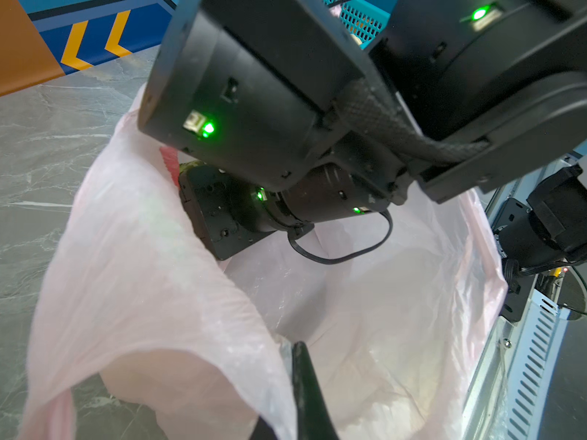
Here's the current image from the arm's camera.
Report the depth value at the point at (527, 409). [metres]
~0.271 metres

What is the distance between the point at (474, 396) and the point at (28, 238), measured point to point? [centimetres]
~54.9 centimetres

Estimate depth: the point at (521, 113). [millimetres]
~75 millimetres

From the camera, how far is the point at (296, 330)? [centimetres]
~28.2 centimetres

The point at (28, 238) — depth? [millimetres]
~306 millimetres

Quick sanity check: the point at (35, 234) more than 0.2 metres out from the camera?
Yes

